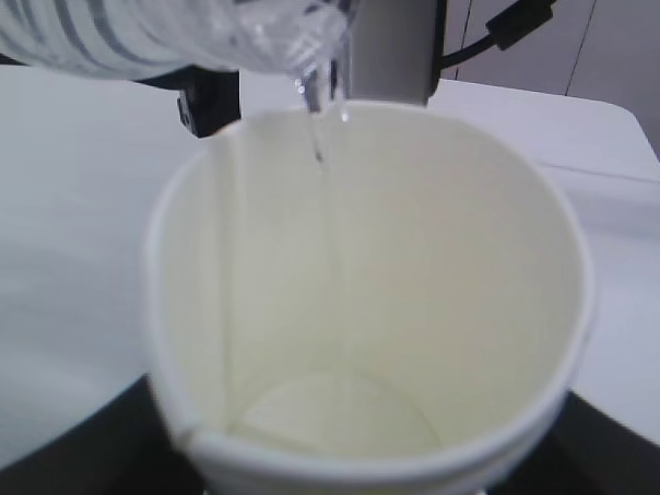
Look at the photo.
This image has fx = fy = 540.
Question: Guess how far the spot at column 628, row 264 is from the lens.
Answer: It's 288mm away.

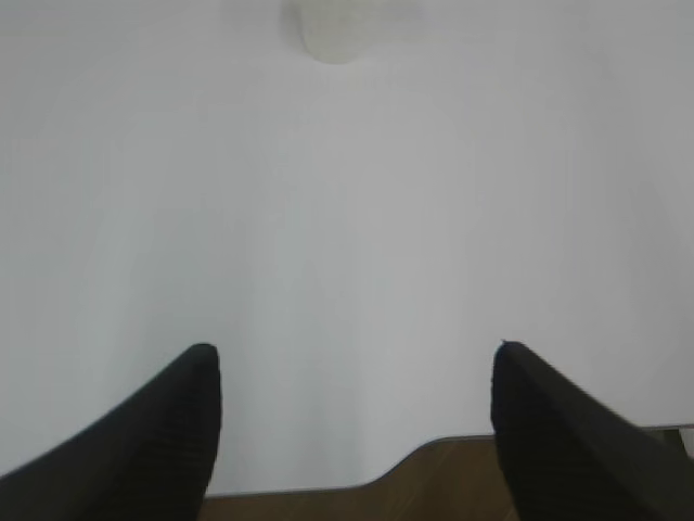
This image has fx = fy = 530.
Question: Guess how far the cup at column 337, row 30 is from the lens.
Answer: It's 420mm away.

